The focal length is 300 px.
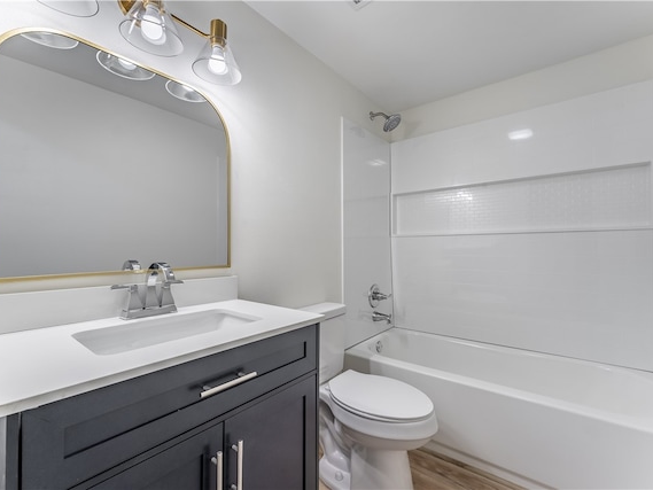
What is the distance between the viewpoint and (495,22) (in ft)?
5.38

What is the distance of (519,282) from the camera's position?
6.99ft

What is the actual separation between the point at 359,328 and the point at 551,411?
1.11m

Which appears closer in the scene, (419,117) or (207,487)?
(207,487)

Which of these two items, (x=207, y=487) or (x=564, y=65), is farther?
(x=564, y=65)

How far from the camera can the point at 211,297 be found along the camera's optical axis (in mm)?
1245

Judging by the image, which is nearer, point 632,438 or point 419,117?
point 632,438

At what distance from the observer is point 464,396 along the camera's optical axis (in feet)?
5.39

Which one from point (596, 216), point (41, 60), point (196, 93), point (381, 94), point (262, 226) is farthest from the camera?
point (381, 94)

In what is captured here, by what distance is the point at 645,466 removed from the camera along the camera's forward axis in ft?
4.10

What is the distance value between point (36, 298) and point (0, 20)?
30.7 inches

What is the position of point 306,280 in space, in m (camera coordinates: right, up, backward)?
(-0.12, -0.21, -1.78)

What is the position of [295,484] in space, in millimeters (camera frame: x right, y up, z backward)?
(-101, -763, -955)

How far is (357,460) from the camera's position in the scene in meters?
1.43

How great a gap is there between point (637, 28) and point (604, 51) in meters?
0.18

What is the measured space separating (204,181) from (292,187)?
0.54 metres

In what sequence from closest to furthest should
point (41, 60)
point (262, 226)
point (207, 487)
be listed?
point (207, 487), point (41, 60), point (262, 226)

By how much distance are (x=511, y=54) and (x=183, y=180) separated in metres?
2.09

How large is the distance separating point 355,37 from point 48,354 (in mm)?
1935

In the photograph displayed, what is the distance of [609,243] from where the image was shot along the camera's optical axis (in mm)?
1858

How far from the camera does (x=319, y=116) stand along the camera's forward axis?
1908 mm

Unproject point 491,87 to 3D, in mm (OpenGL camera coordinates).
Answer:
(1218, 1165, -2279)

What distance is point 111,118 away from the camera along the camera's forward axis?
1.01m
